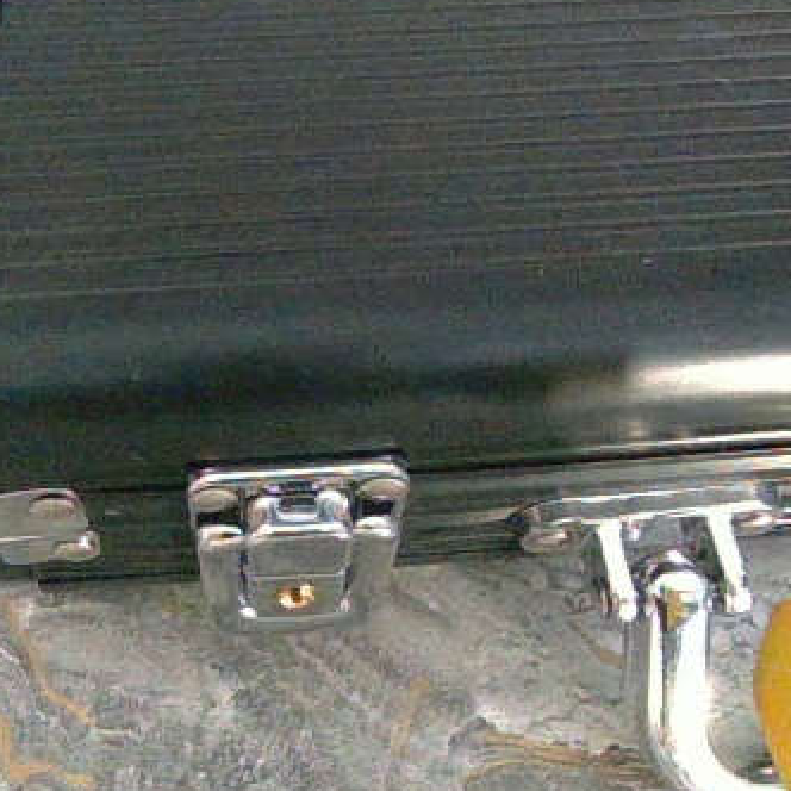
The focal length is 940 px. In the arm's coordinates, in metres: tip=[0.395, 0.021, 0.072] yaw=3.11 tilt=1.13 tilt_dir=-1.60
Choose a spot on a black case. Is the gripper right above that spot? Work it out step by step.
Black case: at (508, 115)
Spot straight below the gripper: (283, 788)
Error right in the image ~ 0.030 m
Error up in the image ~ 0.066 m
Image right, in the arm's axes = (cos(yaw), sin(yaw)) = (cos(3.11), sin(3.11)) = (-1.000, 0.032)
Image up, in the arm's axes = (-sin(yaw), cos(yaw)) = (-0.032, -1.000)
Move = error right * image right + error up * image up = 0.030 * (-1.000, 0.032) + 0.066 * (-0.032, -1.000) = (-0.032, -0.065) m
Target = tip + move = (0.395, 0.021) + (-0.032, -0.065) = (0.363, -0.044) m
Length of the move = sqrt((-0.032)**2 + (-0.065)**2) = 0.072 m
Lined up (within 0.02 m)? 0.072 >= 0.02, so no
